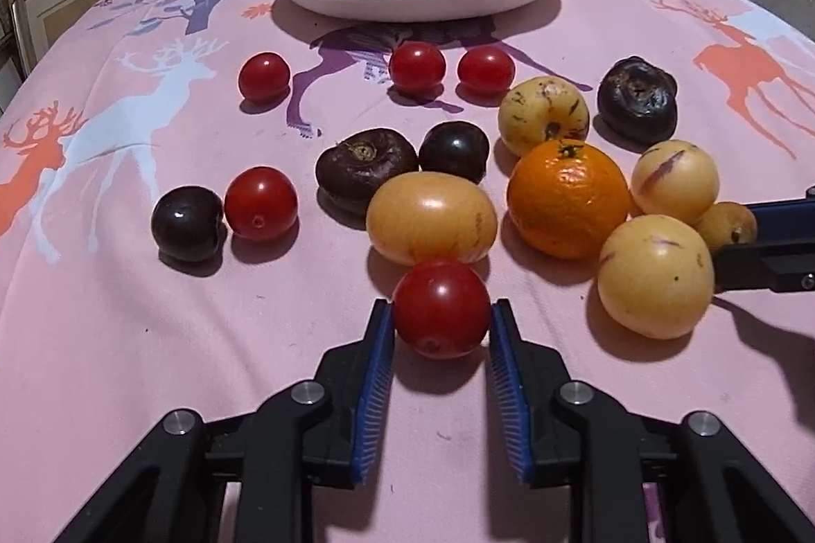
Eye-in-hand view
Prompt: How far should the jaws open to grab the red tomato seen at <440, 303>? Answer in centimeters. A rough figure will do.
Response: roughly 3 centimeters

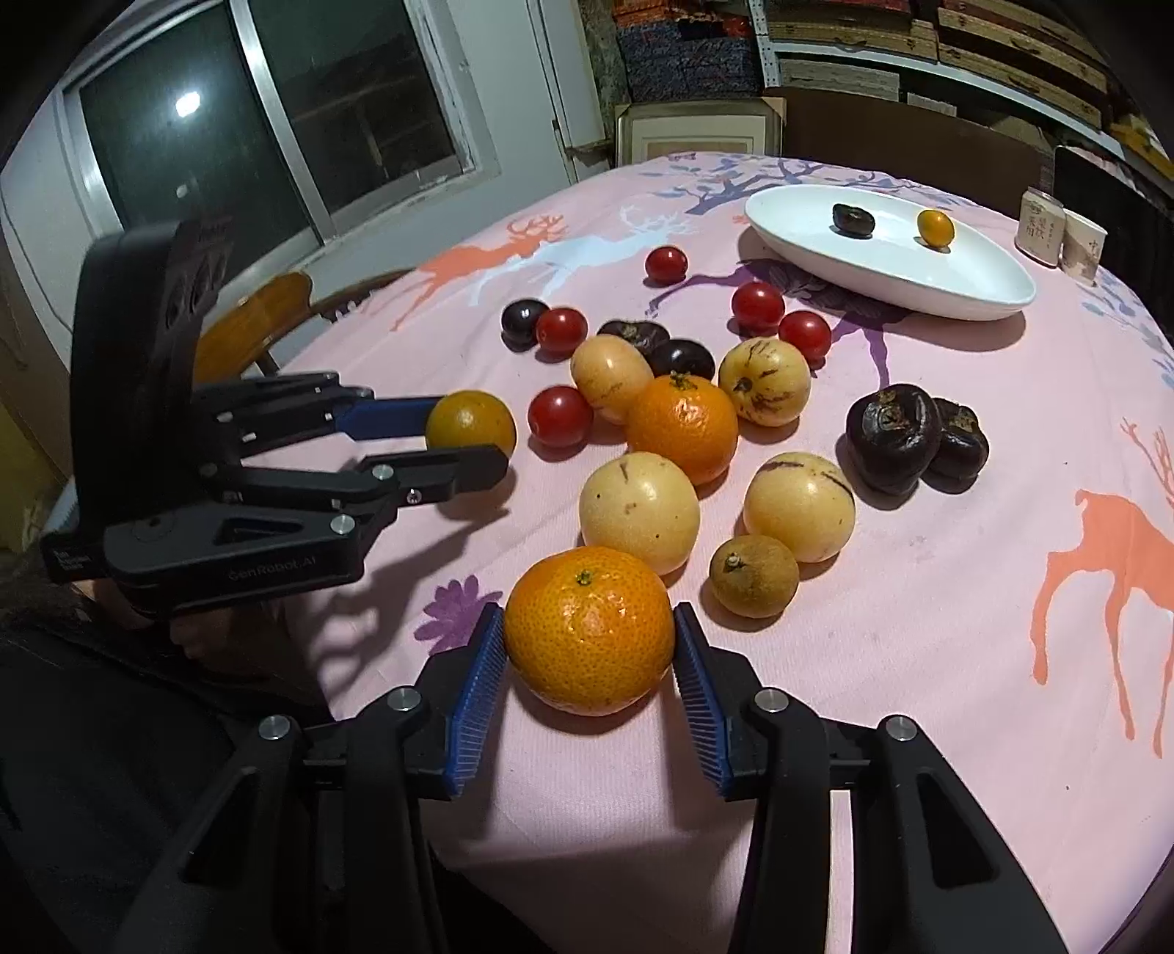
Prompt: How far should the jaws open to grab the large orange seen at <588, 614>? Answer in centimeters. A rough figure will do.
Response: roughly 4 centimeters

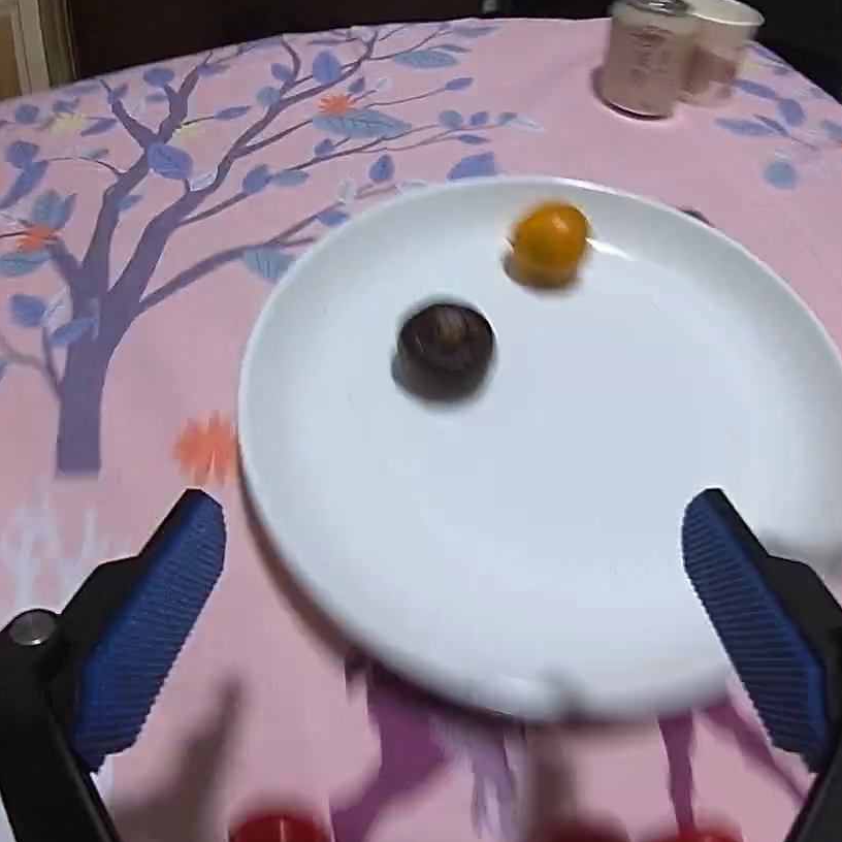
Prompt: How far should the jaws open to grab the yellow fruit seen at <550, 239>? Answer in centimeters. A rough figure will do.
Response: roughly 4 centimeters

